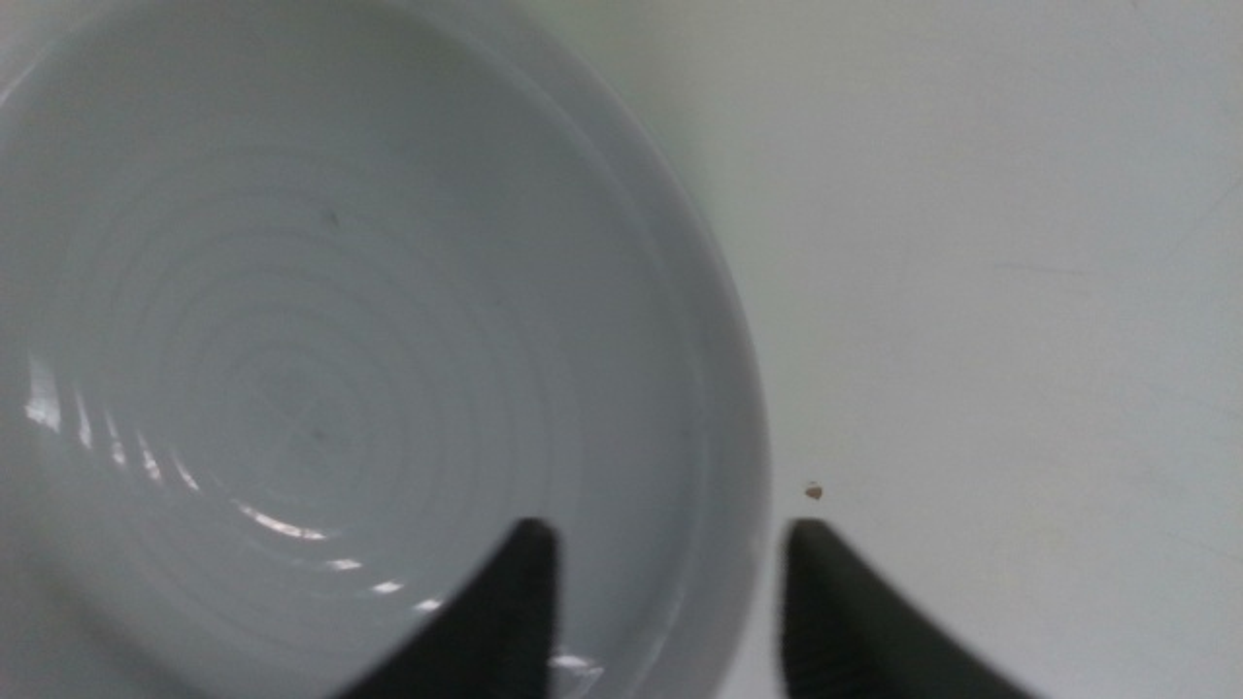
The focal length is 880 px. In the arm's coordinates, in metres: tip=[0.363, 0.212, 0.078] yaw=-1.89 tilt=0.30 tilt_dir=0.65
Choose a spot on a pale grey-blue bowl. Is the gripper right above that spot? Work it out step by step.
Pale grey-blue bowl: at (292, 350)
Spot straight below the gripper: (725, 465)
Gap right in the image ≈ -0.082 m
Gap up in the image ≈ 0.020 m
Image right, in the arm's axes = (cos(yaw), sin(yaw)) = (cos(-1.89), sin(-1.89)) = (-0.314, -0.949)
Image up, in the arm's axes = (-sin(yaw), cos(yaw)) = (0.949, -0.314)
Move = gap right × image right + gap up × image up = -0.082 × (-0.314, -0.949) + 0.020 × (0.949, -0.314) = (0.045, 0.072) m
Target = tip + move = (0.363, 0.212) + (0.045, 0.072) = (0.408, 0.284) m
Distance to move = √(0.045² + 0.072²) = 0.085 m
Lined up (within 0.02 m)? 0.085 ≥ 0.02, so no
